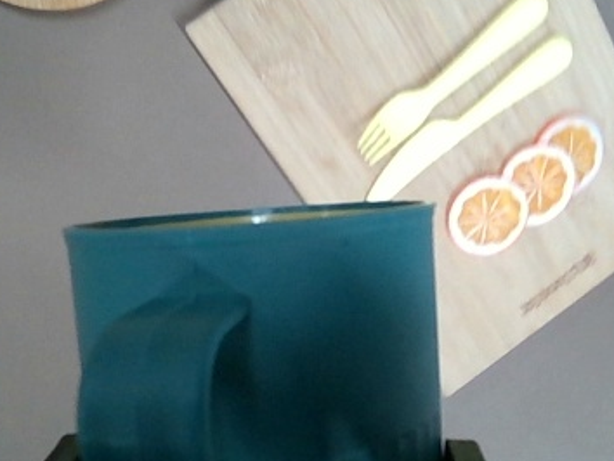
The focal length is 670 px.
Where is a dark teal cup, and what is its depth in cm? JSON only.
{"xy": [259, 423], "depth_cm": 10.8}
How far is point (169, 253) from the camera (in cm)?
10.9
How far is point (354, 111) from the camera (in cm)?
43.1
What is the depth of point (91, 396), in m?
0.105
